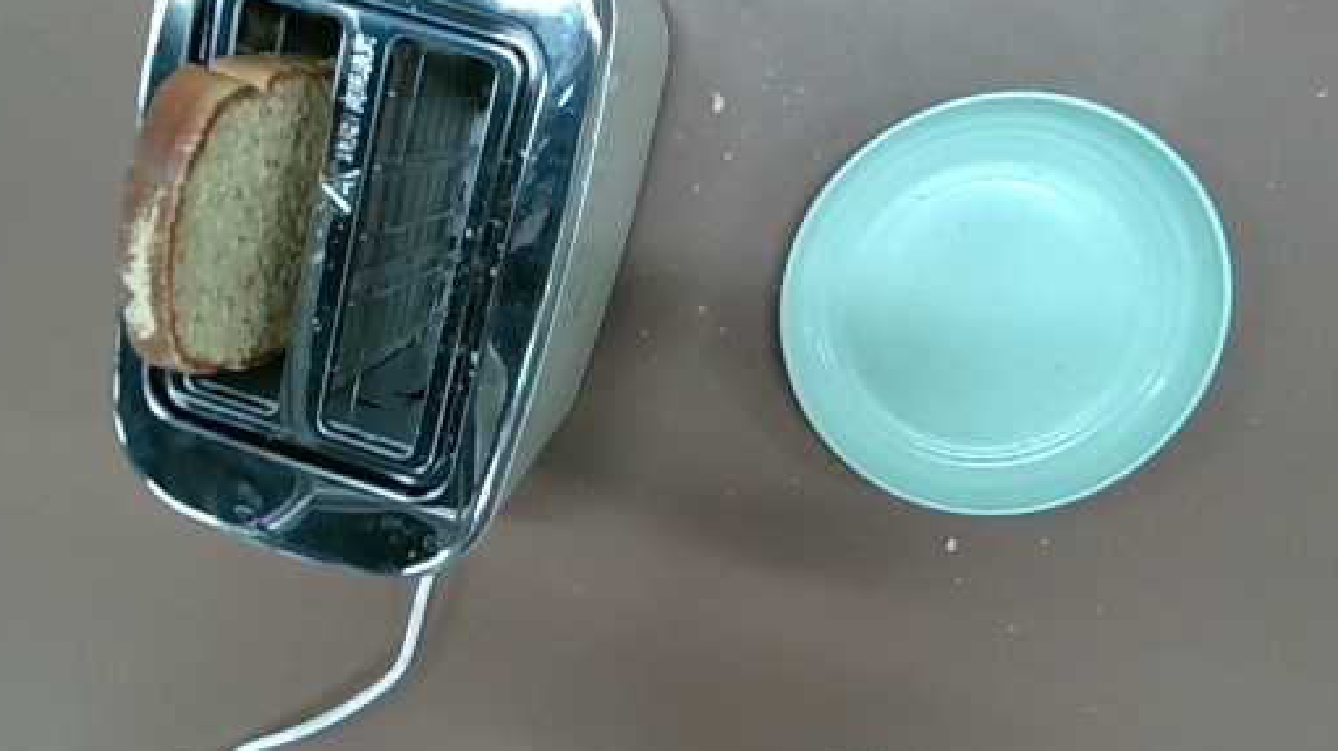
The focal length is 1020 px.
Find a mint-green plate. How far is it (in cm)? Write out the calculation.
Position in the image: (1004, 296)
Endpoints: (781, 303), (1229, 303)
Size in pixels = 1229 - 781 = 448 px
Physical size ≈ 19.8 cm
Distance = focal length * physical size / size in pixels = 1020 * 19.8 / 448 = 45.1 cm
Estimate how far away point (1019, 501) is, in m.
0.493
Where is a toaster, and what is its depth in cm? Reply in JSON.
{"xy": [493, 43], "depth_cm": 31.5}
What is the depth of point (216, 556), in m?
0.601
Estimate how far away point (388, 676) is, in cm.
59.8
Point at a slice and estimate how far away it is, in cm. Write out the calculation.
Position in the image: (231, 147)
Endpoints: (187, 370), (246, 56)
Size in pixels = sqrt((246 - 187)^2 + (370 - 56)^2) = 319 px
Physical size ≈ 10.2 cm
Distance = focal length * physical size / size in pixels = 1020 * 10.2 / 319 = 32.6 cm
